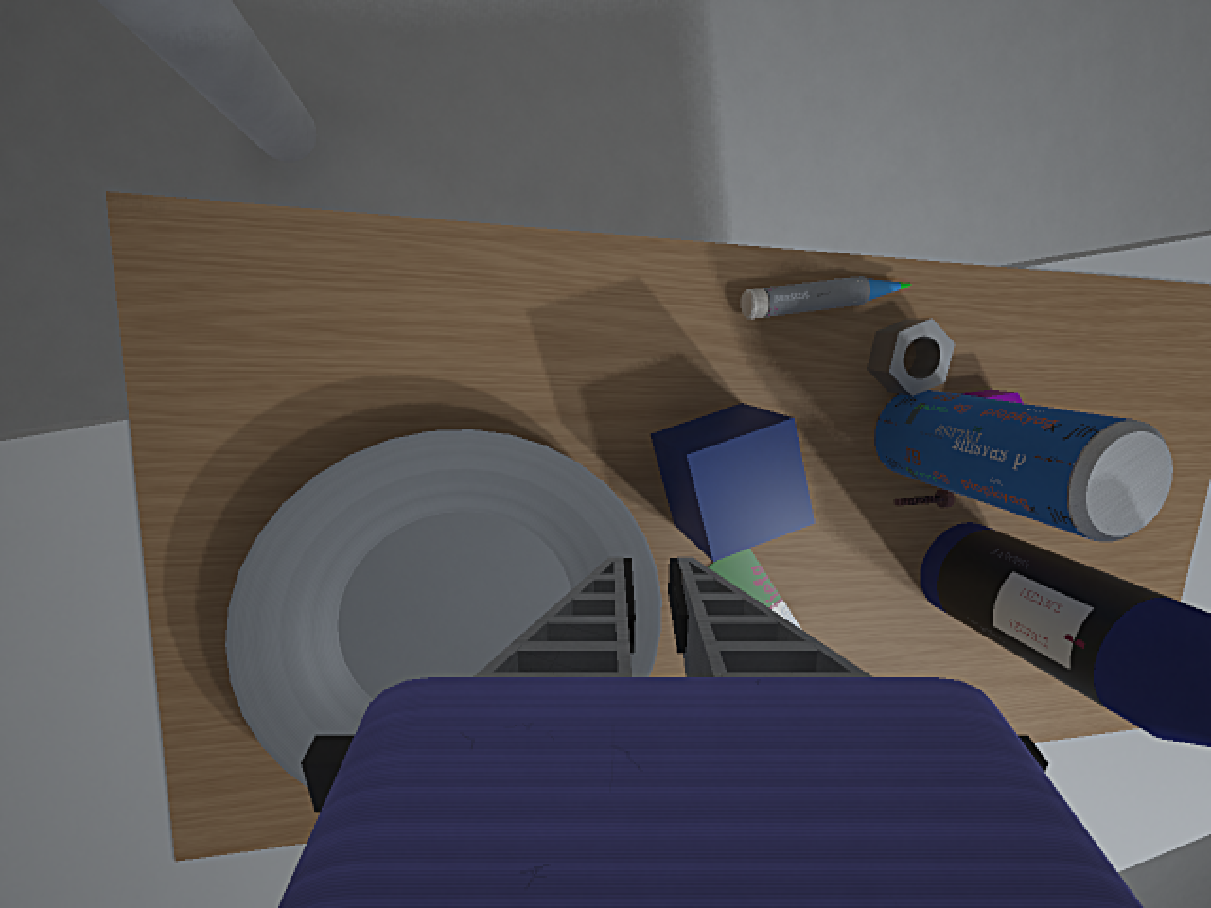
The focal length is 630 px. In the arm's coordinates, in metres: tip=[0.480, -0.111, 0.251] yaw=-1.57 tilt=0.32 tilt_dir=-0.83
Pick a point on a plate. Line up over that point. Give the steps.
Plate: pixel (417, 576)
Going straight down, the gripper lands at: (536, 429)
Gap right in the picture ≈ -0.065 m
Gap up in the picture ≈ -0.075 m
Picture right, in the arm's axes = (cos(yaw), sin(yaw)) = (cos(-1.57), sin(-1.57)) = (0.001, -1.000)
Picture up, in the arm's axes = (-sin(yaw), cos(yaw)) = (1.000, 0.001)
Move = gap right × picture right + gap up × picture up = -0.065 × (0.001, -1.000) + (-0.075) × (1.000, 0.001) = (-0.075, 0.065) m
New position = tip + move = (0.480, -0.111) + (-0.075, 0.065) = (0.405, -0.046) m
Length of the move = √((-0.075)² + 0.065²) = 0.099 m
Already lined up (within 0.02 m)? 0.099 ≥ 0.02, so no
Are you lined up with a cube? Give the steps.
Cube: pixel (735, 479)
Going straight down, the gripper lands at: (536, 429)
Gap right in the picture ≈ 0.088 m
Gap up in the picture ≈ -0.018 m
Picture right, in the arm's axes = (cos(yaw), sin(yaw)) = (cos(-1.57), sin(-1.57)) = (0.001, -1.000)
Picture up, in the arm's axes = (-sin(yaw), cos(yaw)) = (1.000, 0.001)
Move = gap right × picture right + gap up × picture up = 0.088 × (0.001, -1.000) + (-0.018) × (1.000, 0.001) = (-0.018, -0.088) m
New position = tip + move = (0.480, -0.111) + (-0.018, -0.088) = (0.462, -0.199) m
Length of the move = √((-0.018)² + (-0.088)²) = 0.090 m
Lined up (within 0.02 m)? 0.090 ≥ 0.02, so no
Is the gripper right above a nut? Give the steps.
Nut: pixel (924, 362)
Going straight down, the gripper lands at: (536, 429)
Gap right in the picture ≈ 0.229 m
Gap up in the picture ≈ 0.033 m
Picture right, in the arm's axes = (cos(yaw), sin(yaw)) = (cos(-1.57), sin(-1.57)) = (0.001, -1.000)
Picture up, in the arm's axes = (-sin(yaw), cos(yaw)) = (1.000, 0.001)
Move = gap right × picture right + gap up × picture up = 0.229 × (0.001, -1.000) + 0.033 × (1.000, 0.001) = (0.033, -0.229) m
New position = tip + move = (0.480, -0.111) + (0.033, -0.229) = (0.513, -0.340) m
Length of the move = √(0.033² + (-0.229)²) = 0.231 m
Lined up (within 0.02 m)? 0.231 ≥ 0.02, so no
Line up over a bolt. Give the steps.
Bolt: pixel (939, 500)
Going straight down, the gripper lands at: (536, 429)
Gap right in the picture ≈ 0.251 m
Gap up in the picture ≈ -0.053 m
Picture right, in the arm's axes = (cos(yaw), sin(yaw)) = (cos(-1.57), sin(-1.57)) = (0.001, -1.000)
Picture up, in the arm's axes = (-sin(yaw), cos(yaw)) = (1.000, 0.001)
Move = gap right × picture right + gap up × picture up = 0.251 × (0.001, -1.000) + (-0.053) × (1.000, 0.001) = (-0.053, -0.251) m
New position = tip + move = (0.480, -0.111) + (-0.053, -0.251) = (0.427, -0.362) m
Length of the move = √((-0.053)² + (-0.251)²) = 0.257 m
Already lined up (within 0.02 m)? 0.257 ≥ 0.02, so no
